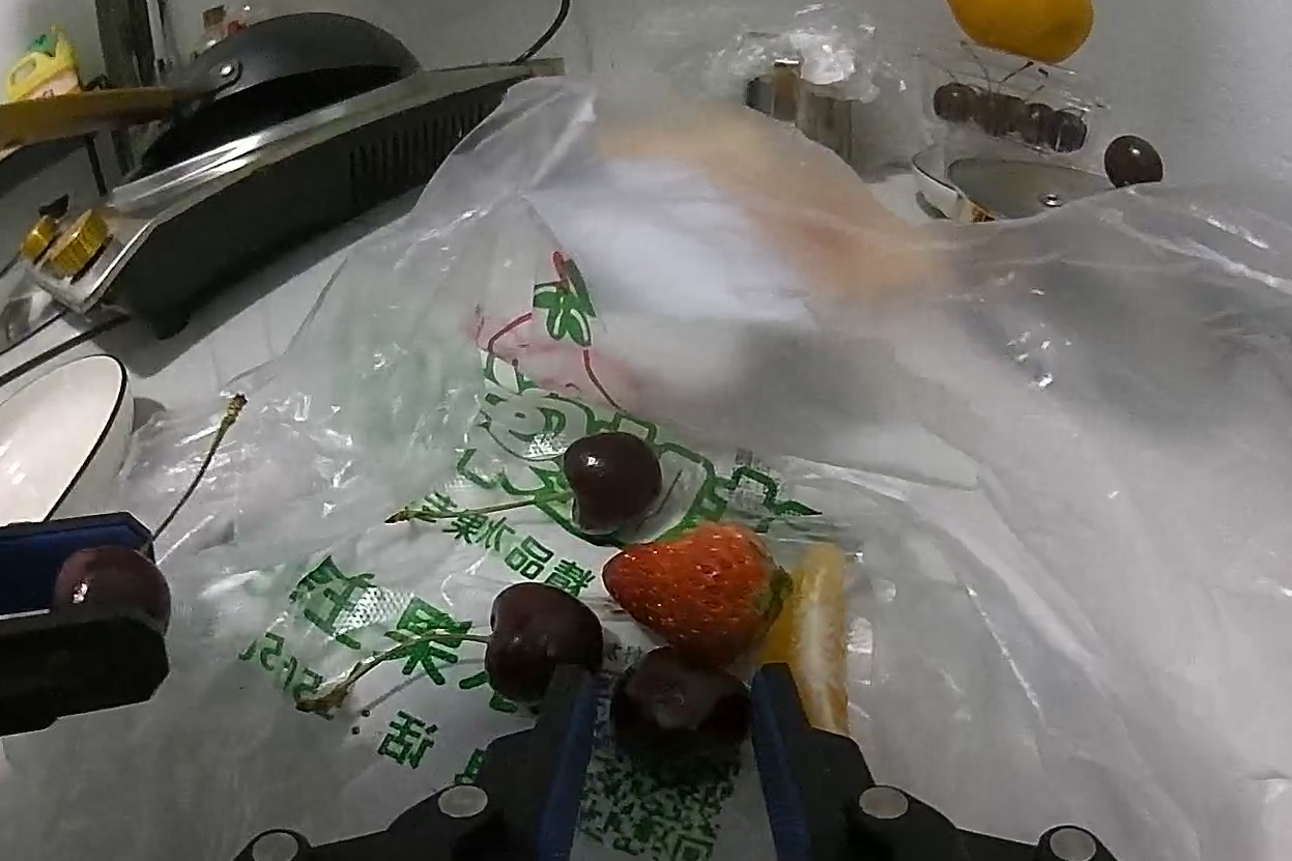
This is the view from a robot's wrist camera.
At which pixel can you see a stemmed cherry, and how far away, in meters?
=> x=541, y=640, 0.134 m
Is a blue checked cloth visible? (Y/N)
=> N
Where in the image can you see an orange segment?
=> x=810, y=635
